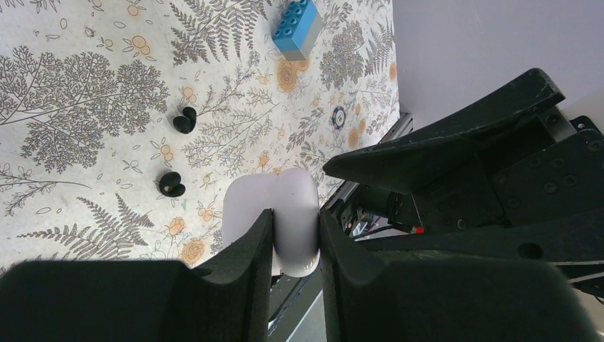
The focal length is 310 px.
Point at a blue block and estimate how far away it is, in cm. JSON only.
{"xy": [290, 35], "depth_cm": 36.6}
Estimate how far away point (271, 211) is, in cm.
13.8
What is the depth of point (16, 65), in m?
0.202
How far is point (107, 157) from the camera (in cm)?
25.5
